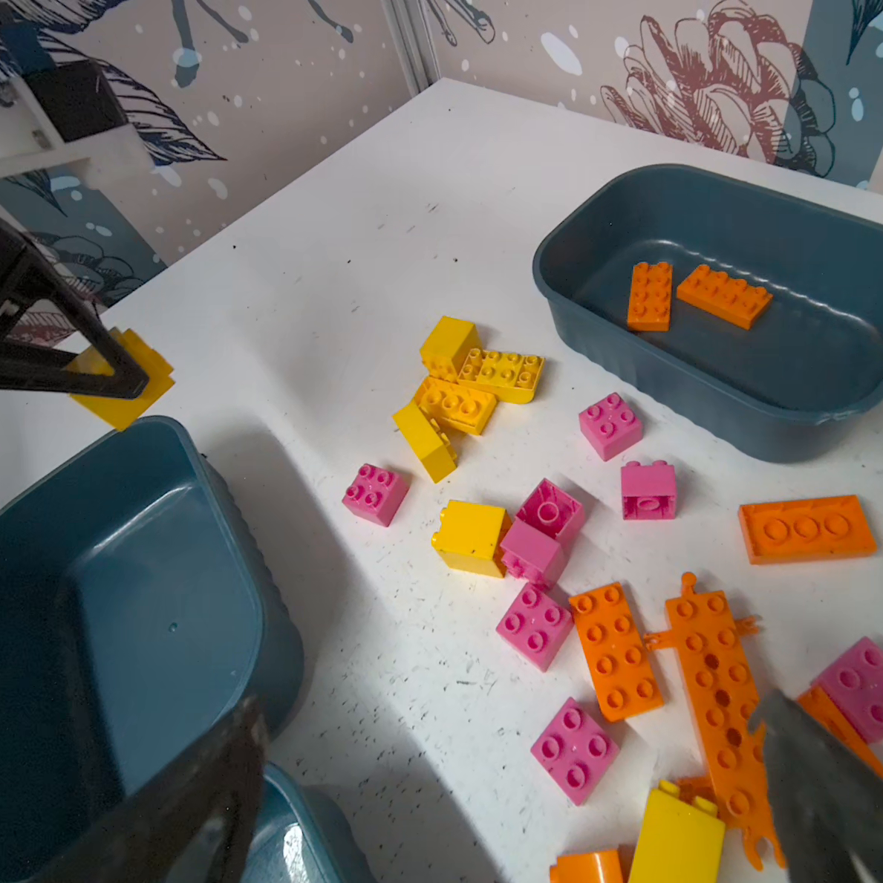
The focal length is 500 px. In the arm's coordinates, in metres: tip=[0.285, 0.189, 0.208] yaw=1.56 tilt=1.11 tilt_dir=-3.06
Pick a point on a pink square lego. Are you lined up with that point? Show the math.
Pink square lego: pixel (574, 750)
Where the gripper would land, going straight down: (584, 787)
Error right in the image ≈ -0.004 m
Error up in the image ≈ 0.014 m
Image right, in the arm's axes = (cos(yaw), sin(yaw)) = (cos(1.56), sin(1.56)) = (0.011, 1.000)
Image up, in the arm's axes = (-sin(yaw), cos(yaw)) = (-1.000, 0.011)
Move = error right * image right + error up * image up = -0.004 * (0.011, 1.000) + 0.014 * (-1.000, 0.011) = (-0.014, -0.004) m
Goal = tip + move = (0.285, 0.189) + (-0.014, -0.004) = (0.271, 0.185) m
Distance to move = sqrt((-0.014)^2 + (-0.004)^2) = 0.015 m
Lined up (within 0.02 m)? 0.015 < 0.02, so yes
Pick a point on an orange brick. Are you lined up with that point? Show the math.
Orange brick: pixel (787, 530)
Where the gripper would land, going straight down: (584, 787)
Error right in the image ≈ 0.126 m
Error up in the image ≈ 0.112 m
Image right, in the arm's axes = (cos(yaw), sin(yaw)) = (cos(1.56), sin(1.56)) = (0.011, 1.000)
Image up, in the arm's axes = (-sin(yaw), cos(yaw)) = (-1.000, 0.011)
Move = error right * image right + error up * image up = 0.126 * (0.011, 1.000) + 0.112 * (-1.000, 0.011) = (-0.111, 0.127) m
Goal = tip + move = (0.285, 0.189) + (-0.111, 0.127) = (0.174, 0.316) m
Distance to move = sqrt((-0.111)^2 + 0.127^2) = 0.169 m
Lined up (within 0.02 m)? 0.169 >= 0.02, so no
